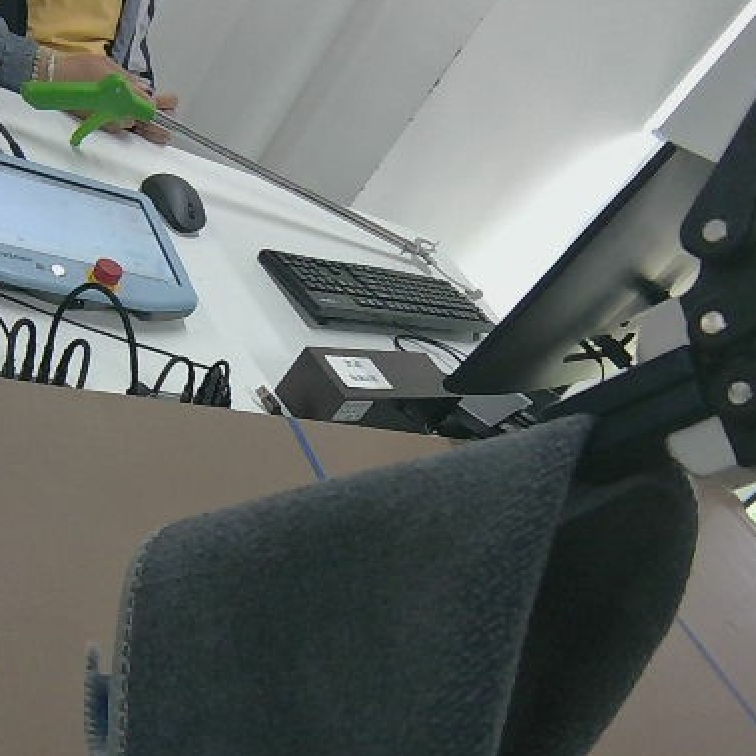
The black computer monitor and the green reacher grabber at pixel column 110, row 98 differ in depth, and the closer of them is the black computer monitor.
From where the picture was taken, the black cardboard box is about 102.2 cm away.
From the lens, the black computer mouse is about 119.0 cm away.
